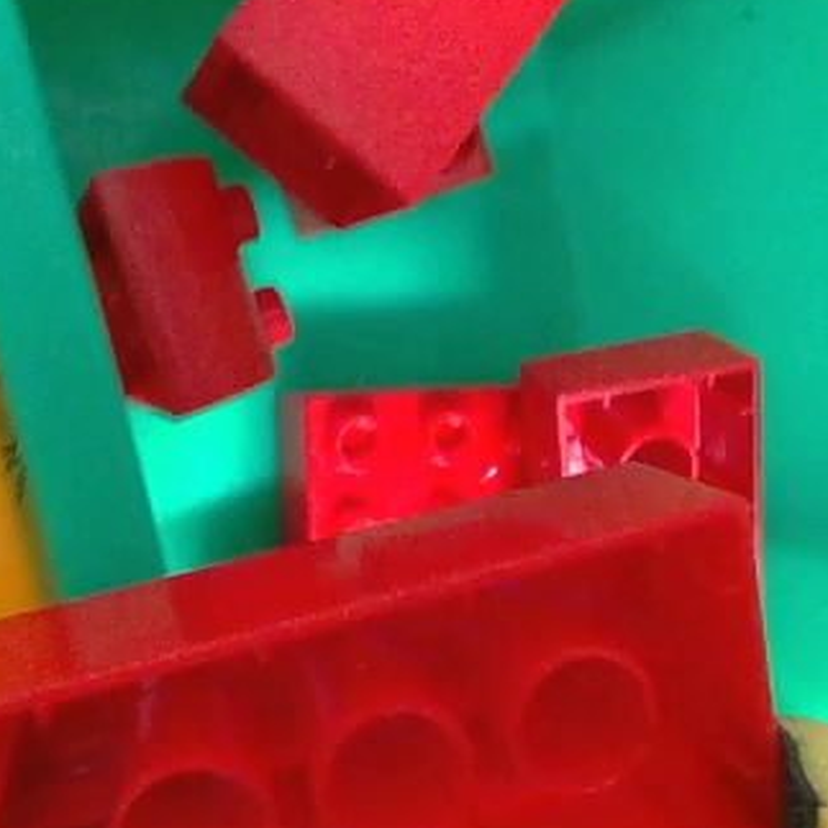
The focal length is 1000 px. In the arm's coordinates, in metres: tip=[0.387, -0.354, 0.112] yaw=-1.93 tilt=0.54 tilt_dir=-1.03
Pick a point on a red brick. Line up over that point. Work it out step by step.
Red brick: at (357, 736)
Going straight down, the gripper lands at: (384, 782)
Error right in the image ≈ -0.008 m
Error up in the image ≈ 0.011 m
Image right, in the arm's axes = (cos(yaw), sin(yaw)) = (cos(-1.93), sin(-1.93)) = (-0.352, -0.936)
Image up, in the arm's axes = (-sin(yaw), cos(yaw)) = (0.936, -0.352)
Move = error right × image right + error up × image up = -0.008 × (-0.352, -0.936) + 0.011 × (0.936, -0.352) = (0.013, 0.004) m
Target = tip + move = (0.387, -0.354) + (0.013, 0.004) = (0.400, -0.350) m
Length of the move = √(0.013² + 0.004²) = 0.014 m
Lined up before the move (within 0.02 m)? 0.014 < 0.02, so yes
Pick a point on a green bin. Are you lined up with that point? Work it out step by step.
Green bin: at (29, 262)
Going straight down, the gripper lands at: (384, 782)
Error right in the image ≈ -0.030 m
Error up in the image ≈ 0.049 m
Image right, in the arm's axes = (cos(yaw), sin(yaw)) = (cos(-1.93), sin(-1.93)) = (-0.352, -0.936)
Image up, in the arm's axes = (-sin(yaw), cos(yaw)) = (0.936, -0.352)
Move = error right × image right + error up × image up = -0.030 × (-0.352, -0.936) + 0.049 × (0.936, -0.352) = (0.056, 0.011) m
Target = tip + move = (0.387, -0.354) + (0.056, 0.011) = (0.443, -0.343) m
Length of the move = √(0.056² + 0.011²) = 0.057 m
Lined up (within 0.02 m)? 0.057 ≥ 0.02, so no
